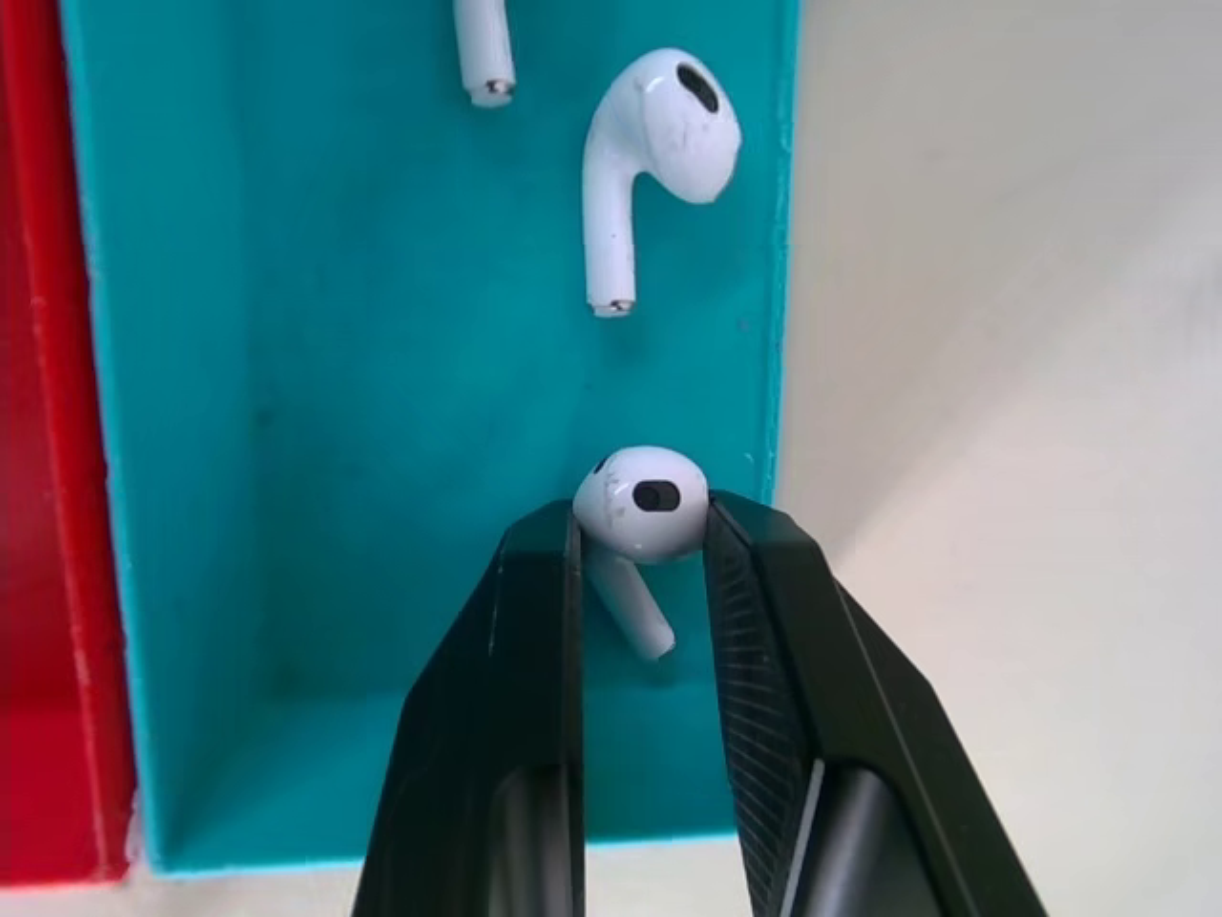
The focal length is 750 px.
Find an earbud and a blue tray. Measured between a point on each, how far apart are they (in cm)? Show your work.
Earbud: pixel (646, 507), depth ~ 9.3 cm
Blue tray: pixel (287, 629), depth ~ 10.6 cm
Gap in the image plane ~ 5.3 cm
Depth gap = 10.6 - 9.3 = 1.3 cm
Straight-line distance = sqrt(gap in the image plane**2 + depth gap**2) = sqrt(5.3**2 + 1.3**2) = 5.5 cm
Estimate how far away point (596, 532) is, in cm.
9.6
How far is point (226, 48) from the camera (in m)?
0.09
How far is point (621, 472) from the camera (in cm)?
9.5
